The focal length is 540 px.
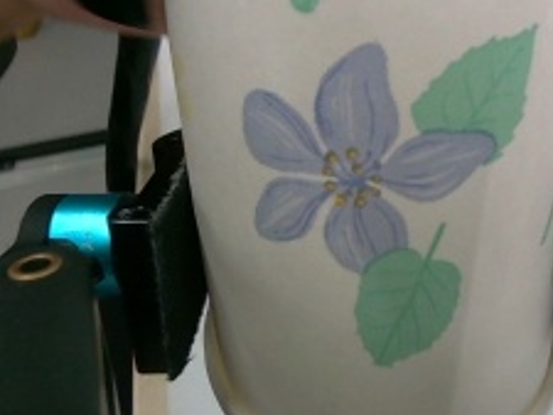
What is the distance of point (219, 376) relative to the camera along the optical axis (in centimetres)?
9.6

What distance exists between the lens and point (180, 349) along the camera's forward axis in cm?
9.1

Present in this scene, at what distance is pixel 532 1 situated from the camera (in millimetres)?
60

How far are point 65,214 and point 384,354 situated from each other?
54mm

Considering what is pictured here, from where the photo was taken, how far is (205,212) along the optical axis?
8.3 centimetres

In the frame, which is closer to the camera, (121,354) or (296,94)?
(296,94)

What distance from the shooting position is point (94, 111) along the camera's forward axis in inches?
58.96

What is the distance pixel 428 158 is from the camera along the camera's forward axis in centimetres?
6.5

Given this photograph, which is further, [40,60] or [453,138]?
[40,60]

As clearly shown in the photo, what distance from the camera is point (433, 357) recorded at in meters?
0.076

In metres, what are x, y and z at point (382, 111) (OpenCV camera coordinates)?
(0.013, -0.012, 0.064)

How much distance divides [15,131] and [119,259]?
1.542 m

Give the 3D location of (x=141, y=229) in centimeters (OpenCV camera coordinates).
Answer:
(-2.0, 0.3, 8.2)

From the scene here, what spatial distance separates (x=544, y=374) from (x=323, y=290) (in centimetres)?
4.5

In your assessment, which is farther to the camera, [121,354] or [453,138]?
[121,354]

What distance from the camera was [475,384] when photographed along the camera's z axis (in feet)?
0.258

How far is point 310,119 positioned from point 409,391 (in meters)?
0.043

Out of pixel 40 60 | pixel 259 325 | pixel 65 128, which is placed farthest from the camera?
pixel 40 60

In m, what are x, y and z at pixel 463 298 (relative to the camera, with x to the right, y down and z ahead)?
(0.026, 0.013, 0.073)

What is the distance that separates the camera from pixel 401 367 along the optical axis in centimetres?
7.7

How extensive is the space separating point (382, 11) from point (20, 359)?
5.5cm

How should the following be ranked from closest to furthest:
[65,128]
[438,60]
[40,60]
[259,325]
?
[438,60], [259,325], [65,128], [40,60]
